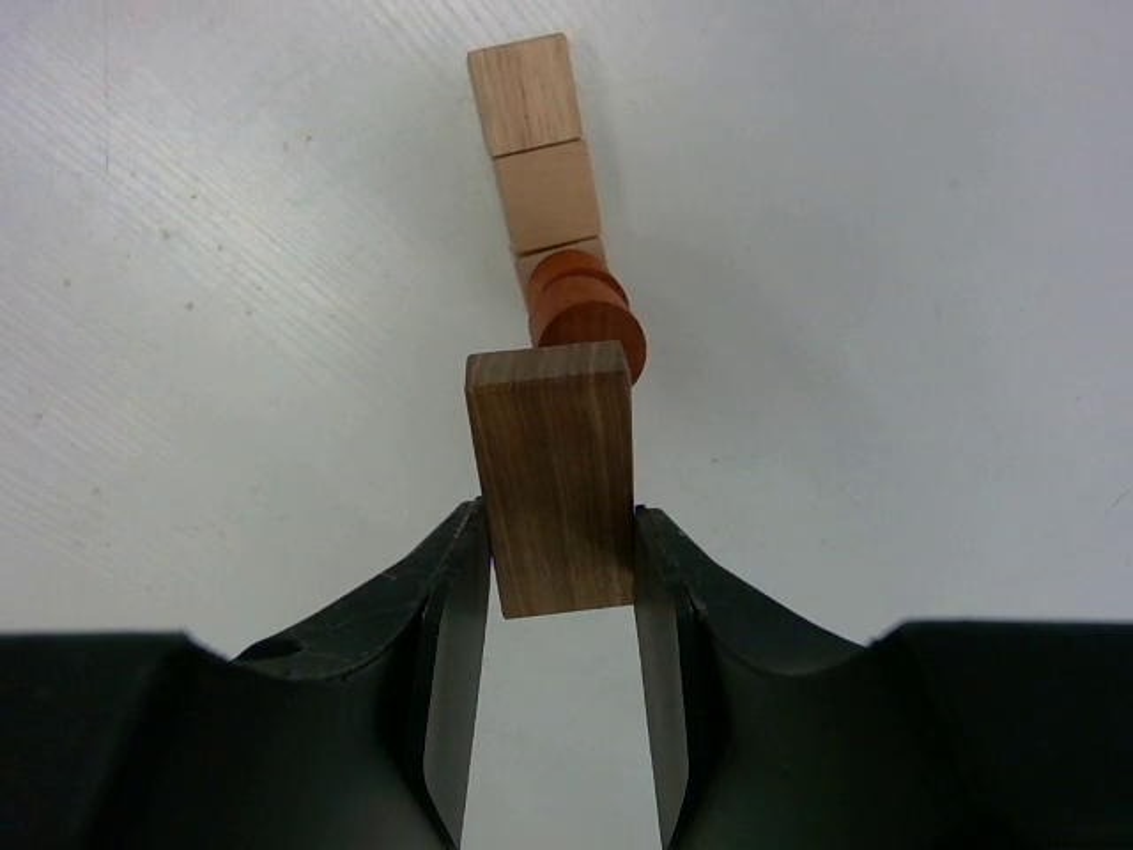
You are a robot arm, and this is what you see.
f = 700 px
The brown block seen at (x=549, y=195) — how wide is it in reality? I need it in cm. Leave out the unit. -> 3
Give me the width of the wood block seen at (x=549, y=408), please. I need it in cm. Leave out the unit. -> 3
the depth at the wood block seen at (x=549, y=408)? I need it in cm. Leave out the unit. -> 13
